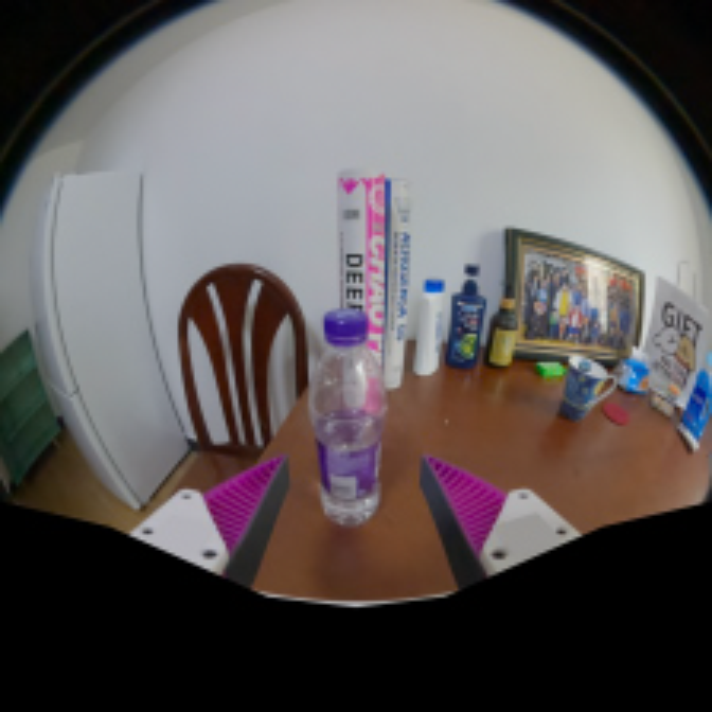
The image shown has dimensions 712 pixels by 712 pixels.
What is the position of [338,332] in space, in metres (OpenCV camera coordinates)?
(-0.013, -0.015, 0.188)

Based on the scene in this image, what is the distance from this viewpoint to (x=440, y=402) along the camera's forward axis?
499 mm

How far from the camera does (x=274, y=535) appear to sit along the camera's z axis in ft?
0.82

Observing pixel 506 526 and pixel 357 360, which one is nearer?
pixel 506 526

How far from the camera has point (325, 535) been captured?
25.7 centimetres

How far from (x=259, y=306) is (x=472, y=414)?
1.847ft

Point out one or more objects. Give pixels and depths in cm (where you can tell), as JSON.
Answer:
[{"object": "clear bottle", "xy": [348, 414]}, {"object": "counter", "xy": [526, 478], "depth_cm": 30.9}, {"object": "pale wall", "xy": [255, 128], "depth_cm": 57.6}]

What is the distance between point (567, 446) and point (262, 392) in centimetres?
75.4

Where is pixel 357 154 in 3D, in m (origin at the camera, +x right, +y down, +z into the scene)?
(-0.001, -0.535, 0.599)

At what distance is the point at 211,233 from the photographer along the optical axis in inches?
29.17

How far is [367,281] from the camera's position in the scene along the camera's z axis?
0.37 metres

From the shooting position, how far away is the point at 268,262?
2.496ft

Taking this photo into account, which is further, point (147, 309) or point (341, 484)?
point (147, 309)

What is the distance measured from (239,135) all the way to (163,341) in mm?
854

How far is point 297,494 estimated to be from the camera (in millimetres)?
311

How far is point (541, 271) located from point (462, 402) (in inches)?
17.48

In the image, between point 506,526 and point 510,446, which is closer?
point 506,526

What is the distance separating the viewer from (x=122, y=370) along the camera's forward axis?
0.79m
